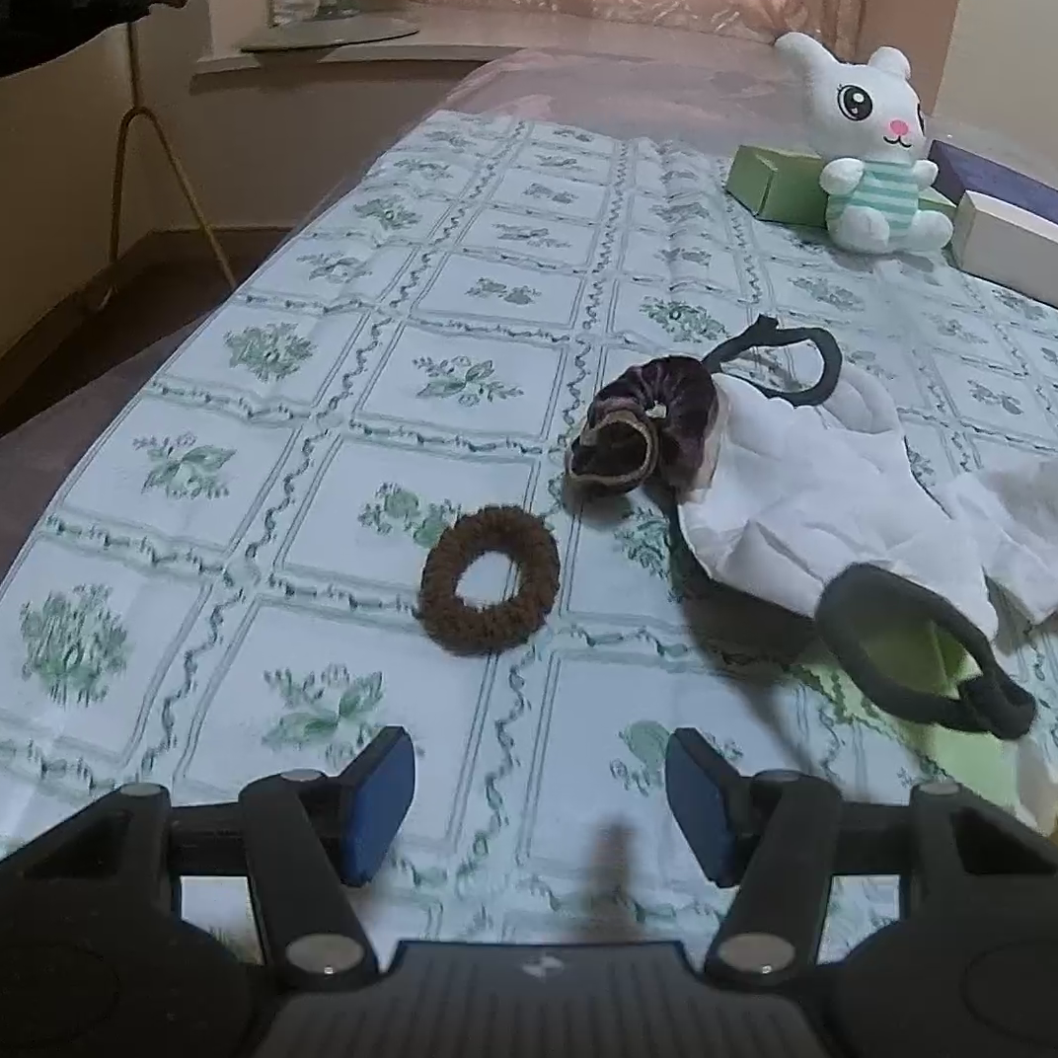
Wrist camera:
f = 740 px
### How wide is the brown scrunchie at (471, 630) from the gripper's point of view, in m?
Roughly 0.044 m

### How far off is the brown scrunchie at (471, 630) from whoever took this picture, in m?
Roughly 0.229 m

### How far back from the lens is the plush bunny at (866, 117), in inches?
Roughly 16.8 in

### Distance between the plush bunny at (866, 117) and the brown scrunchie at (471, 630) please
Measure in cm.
Roughly 47.3 cm

